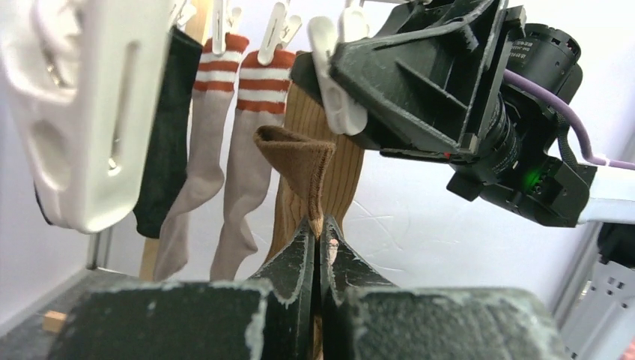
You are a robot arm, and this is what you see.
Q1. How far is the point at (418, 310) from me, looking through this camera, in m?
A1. about 0.032m

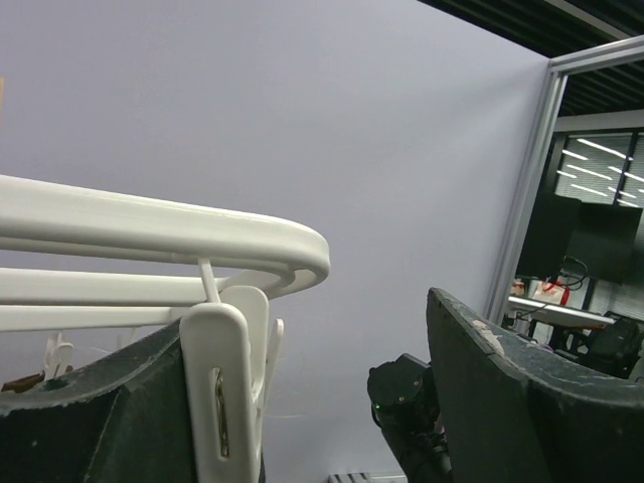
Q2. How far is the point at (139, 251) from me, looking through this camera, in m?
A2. about 0.118m

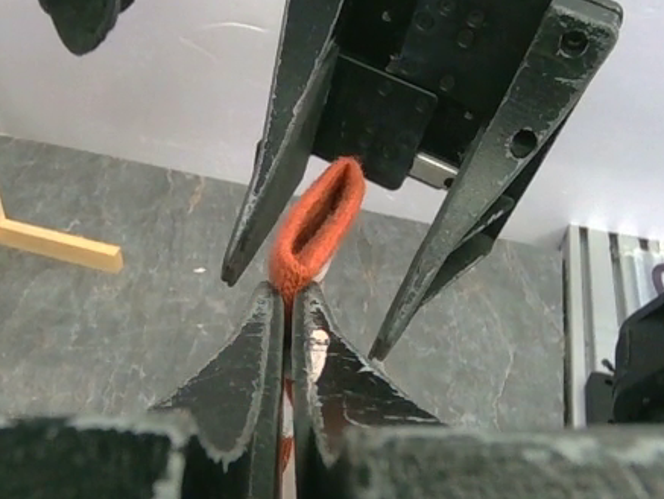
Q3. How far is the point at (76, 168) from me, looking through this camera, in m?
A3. about 0.727m

